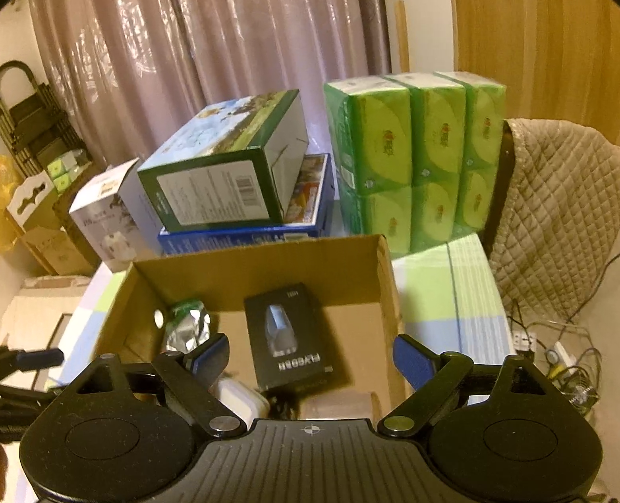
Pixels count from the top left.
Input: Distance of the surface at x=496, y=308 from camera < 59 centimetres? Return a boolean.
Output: True
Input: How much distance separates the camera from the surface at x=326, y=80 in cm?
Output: 112.6 centimetres.
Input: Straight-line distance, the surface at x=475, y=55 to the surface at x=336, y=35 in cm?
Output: 85.9 centimetres.
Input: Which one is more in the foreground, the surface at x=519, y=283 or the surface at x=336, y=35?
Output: The surface at x=519, y=283.
